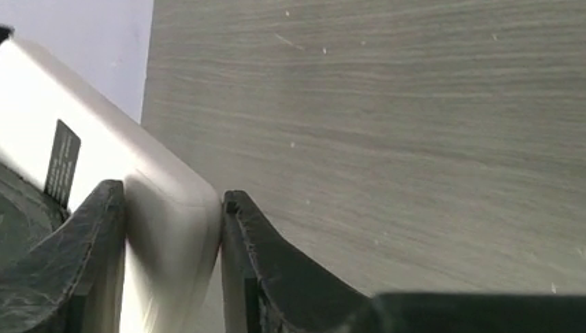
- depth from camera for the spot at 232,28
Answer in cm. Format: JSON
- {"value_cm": 51.9}
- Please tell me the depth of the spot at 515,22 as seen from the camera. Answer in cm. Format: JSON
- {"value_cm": 32.0}
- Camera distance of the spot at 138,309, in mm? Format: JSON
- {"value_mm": 137}
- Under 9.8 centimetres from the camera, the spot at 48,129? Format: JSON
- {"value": false}
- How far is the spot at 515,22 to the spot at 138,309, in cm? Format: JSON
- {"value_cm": 25.8}
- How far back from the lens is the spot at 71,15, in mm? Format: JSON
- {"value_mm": 658}
